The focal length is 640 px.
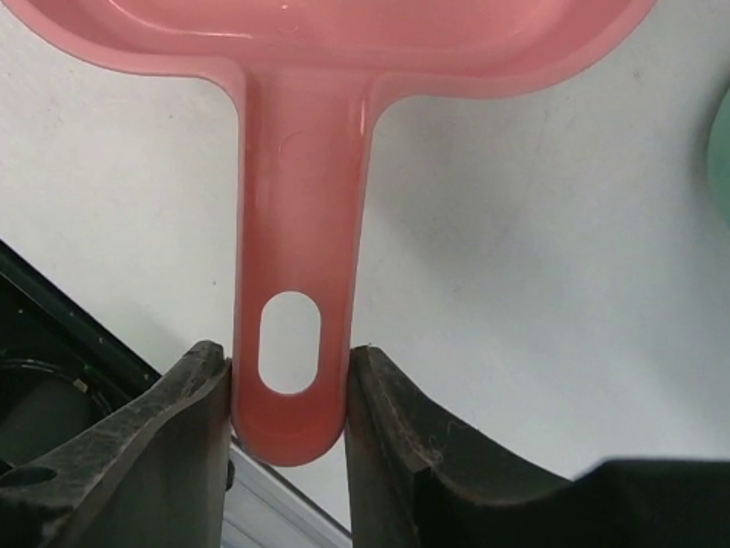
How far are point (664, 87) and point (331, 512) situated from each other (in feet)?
0.860

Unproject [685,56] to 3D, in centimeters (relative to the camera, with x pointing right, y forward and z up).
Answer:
(10.4, 21.8, 7.1)

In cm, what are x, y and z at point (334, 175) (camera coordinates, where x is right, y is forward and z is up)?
(-0.6, 12.2, 1.9)

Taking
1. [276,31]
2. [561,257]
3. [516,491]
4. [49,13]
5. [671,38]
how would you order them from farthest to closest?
[561,257] > [671,38] > [276,31] > [49,13] > [516,491]

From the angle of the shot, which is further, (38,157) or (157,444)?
(38,157)

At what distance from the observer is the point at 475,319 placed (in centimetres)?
27.8

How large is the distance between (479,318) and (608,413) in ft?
0.293

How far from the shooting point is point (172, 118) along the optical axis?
0.221 meters

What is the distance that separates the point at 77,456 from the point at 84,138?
0.581 ft

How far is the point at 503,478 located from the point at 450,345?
216mm

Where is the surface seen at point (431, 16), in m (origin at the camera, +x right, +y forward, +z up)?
(0.015, 0.148, 0.059)

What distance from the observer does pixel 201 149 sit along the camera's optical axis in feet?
0.748

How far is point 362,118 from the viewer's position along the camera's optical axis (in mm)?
120

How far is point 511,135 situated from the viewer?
0.231 m

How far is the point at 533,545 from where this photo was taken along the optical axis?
0.047 m

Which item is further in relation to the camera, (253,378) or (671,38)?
(671,38)

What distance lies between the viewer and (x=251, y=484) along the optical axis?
343mm

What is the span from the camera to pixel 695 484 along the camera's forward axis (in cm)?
3.5

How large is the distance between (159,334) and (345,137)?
187 mm

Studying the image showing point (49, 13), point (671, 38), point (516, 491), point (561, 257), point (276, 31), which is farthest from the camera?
point (561, 257)

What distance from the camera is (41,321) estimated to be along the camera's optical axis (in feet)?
0.870

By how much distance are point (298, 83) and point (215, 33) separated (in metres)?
0.040
